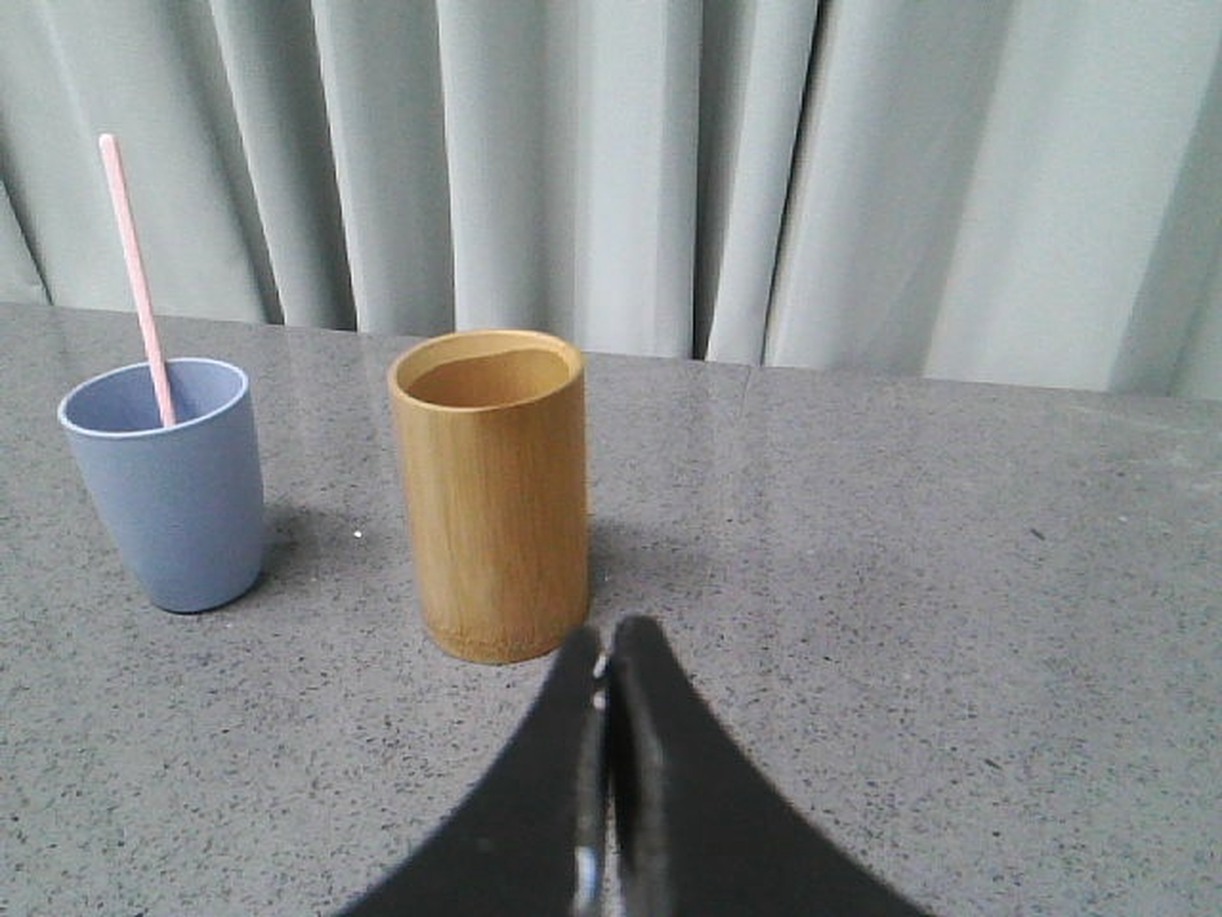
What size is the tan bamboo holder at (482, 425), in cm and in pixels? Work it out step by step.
Actual size ≈ 14.6 cm
Edge pixels: (484, 331), (492, 661)
Size in pixels = √((492 - 484)² + (661 - 331)²) = 330 px
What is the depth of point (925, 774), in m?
0.366
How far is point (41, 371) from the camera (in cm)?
69.2
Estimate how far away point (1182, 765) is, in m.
0.369
